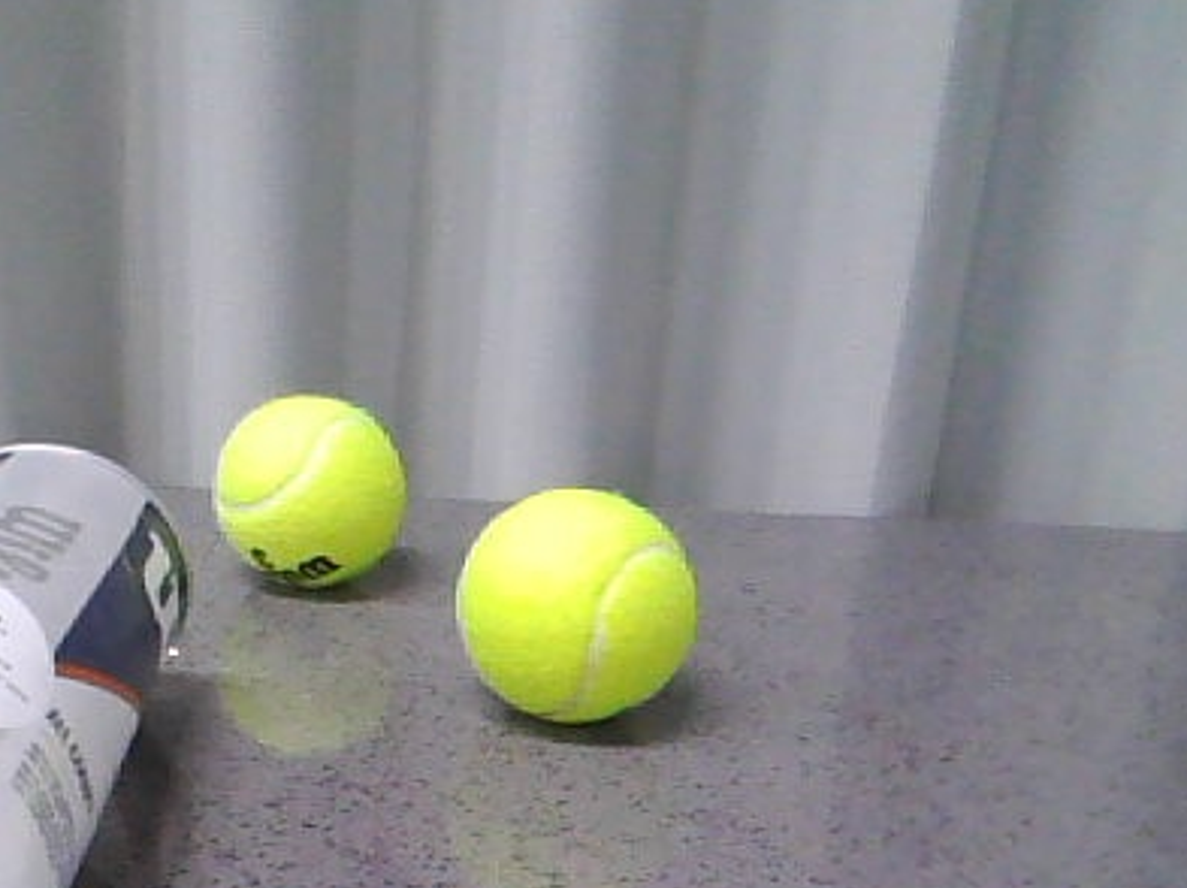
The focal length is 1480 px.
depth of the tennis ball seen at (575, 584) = 40cm
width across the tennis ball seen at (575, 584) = 6cm
